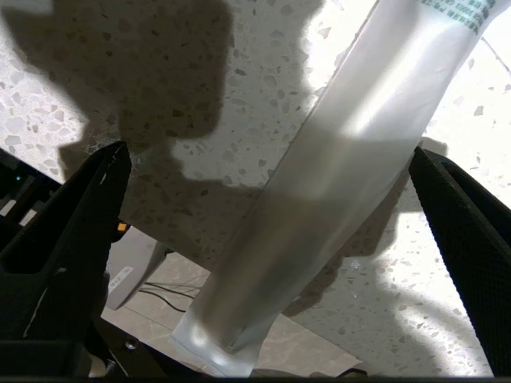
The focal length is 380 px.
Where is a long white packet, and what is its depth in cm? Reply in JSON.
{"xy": [347, 156], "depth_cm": 12.2}
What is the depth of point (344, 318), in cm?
17.7
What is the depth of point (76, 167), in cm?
13.4
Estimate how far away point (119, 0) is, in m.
0.109
